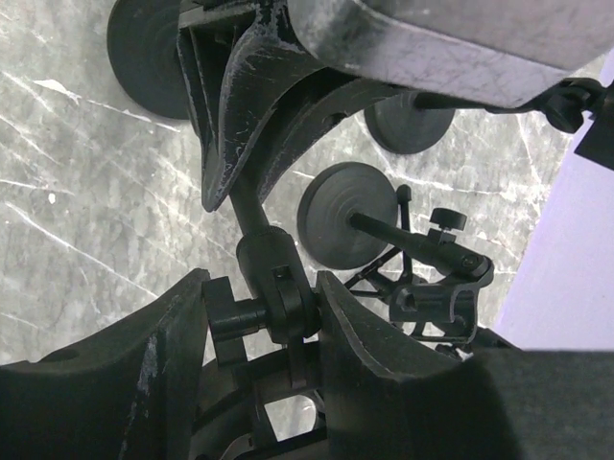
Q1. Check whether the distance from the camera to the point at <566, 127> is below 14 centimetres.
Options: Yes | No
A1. No

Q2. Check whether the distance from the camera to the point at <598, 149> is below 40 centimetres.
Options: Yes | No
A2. Yes

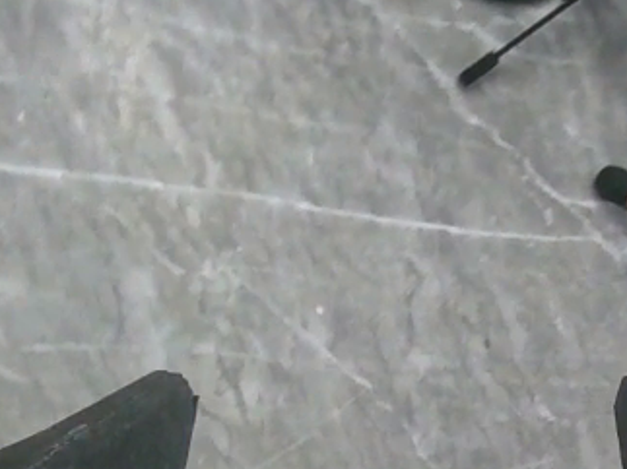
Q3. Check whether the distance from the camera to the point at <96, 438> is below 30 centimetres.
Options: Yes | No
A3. Yes

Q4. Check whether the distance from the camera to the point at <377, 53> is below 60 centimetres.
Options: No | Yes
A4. Yes

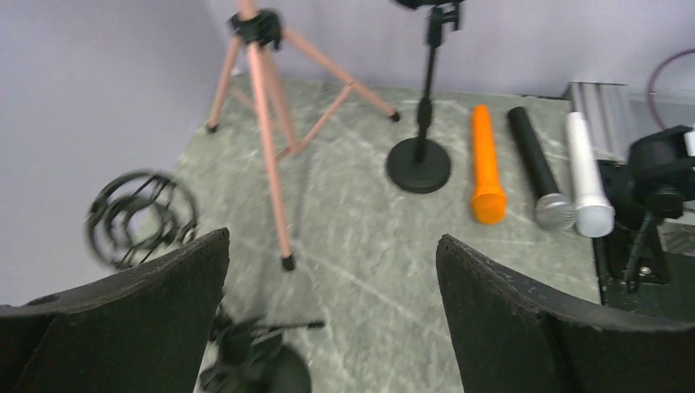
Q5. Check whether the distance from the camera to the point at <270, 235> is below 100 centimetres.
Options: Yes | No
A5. Yes

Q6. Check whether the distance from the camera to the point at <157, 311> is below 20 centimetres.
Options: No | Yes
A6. Yes

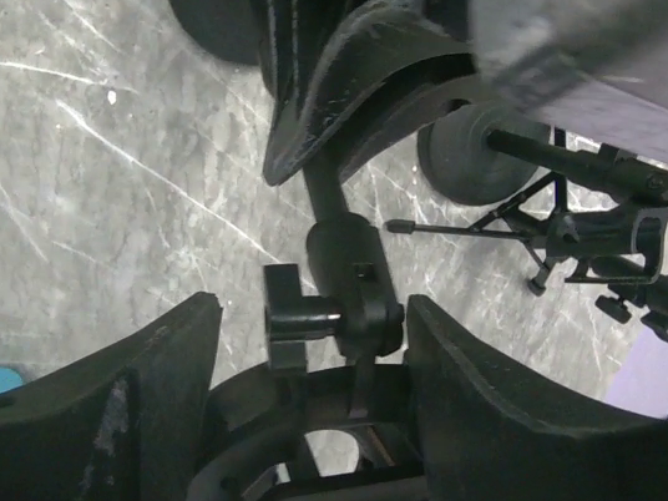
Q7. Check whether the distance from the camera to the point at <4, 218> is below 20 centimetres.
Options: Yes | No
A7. No

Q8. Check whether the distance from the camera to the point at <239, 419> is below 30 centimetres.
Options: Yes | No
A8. Yes

